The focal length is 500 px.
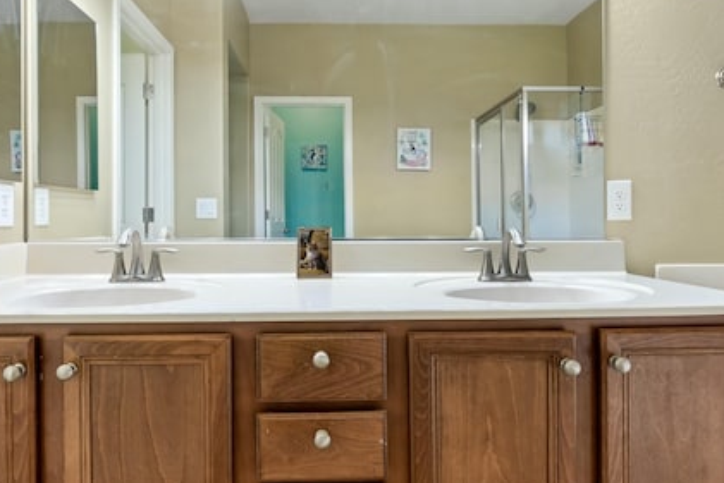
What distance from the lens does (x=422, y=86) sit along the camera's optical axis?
1665 mm

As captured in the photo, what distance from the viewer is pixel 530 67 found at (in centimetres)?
168

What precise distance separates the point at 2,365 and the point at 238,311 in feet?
1.57

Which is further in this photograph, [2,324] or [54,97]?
[54,97]

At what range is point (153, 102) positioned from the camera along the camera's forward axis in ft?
5.39

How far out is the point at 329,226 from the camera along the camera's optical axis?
1646 millimetres

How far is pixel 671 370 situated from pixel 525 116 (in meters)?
0.91

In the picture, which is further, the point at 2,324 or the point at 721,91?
the point at 721,91

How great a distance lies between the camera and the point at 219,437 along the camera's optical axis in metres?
1.02

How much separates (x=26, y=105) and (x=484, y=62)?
4.95 ft

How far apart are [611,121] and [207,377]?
4.84 feet

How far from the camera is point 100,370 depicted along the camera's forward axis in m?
0.99

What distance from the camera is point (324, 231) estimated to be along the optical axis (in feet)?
5.22

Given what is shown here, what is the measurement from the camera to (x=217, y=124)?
1.63 m

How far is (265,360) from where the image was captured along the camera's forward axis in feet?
3.39

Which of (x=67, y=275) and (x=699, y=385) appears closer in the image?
(x=699, y=385)

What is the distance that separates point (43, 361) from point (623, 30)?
1.90 metres

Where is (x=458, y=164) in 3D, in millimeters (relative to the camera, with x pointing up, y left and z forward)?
(261, -315, 1674)

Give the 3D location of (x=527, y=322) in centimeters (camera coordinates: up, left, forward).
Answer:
(-17, -34, 109)

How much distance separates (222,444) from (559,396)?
697mm

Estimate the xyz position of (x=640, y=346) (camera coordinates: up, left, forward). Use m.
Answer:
(-0.22, -0.58, 1.11)
